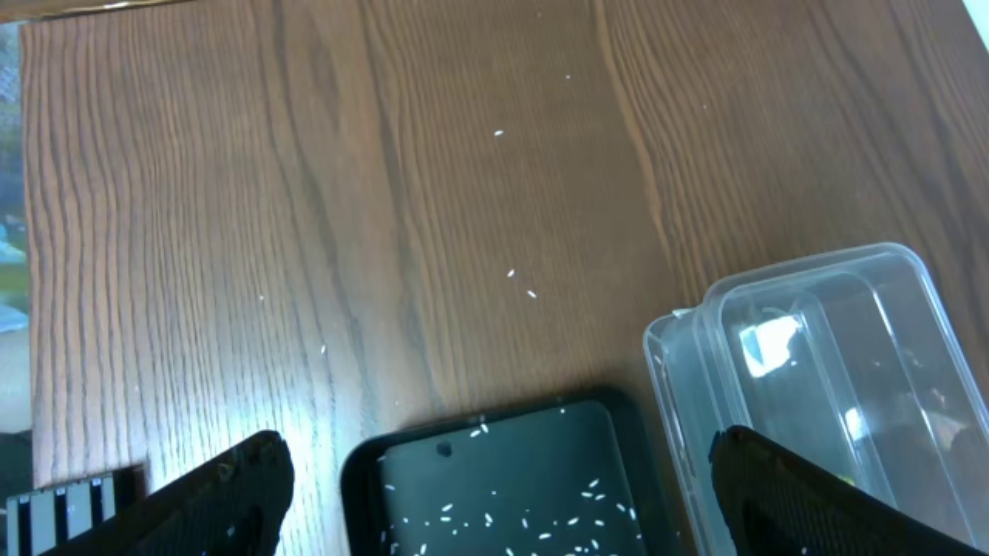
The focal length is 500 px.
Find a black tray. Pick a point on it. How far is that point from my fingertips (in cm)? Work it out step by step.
Where the fingertips would meet: pixel (493, 456), depth ≈ 9.5 cm
Black tray: pixel (502, 468), depth ≈ 33.1 cm
Forward = object depth - fingertip depth = 33.1 - 9.5 = 23.6 cm
Right of the fingertips ≈ 0.4 cm
Down from the fingertips ≈ 9.1 cm
Straight-line distance = √(forward² + right² + down²) = √(23.6² + 0.4² + 9.1²) = 25.3 cm
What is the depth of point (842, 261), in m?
0.27
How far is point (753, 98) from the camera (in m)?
0.41
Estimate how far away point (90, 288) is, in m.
0.34
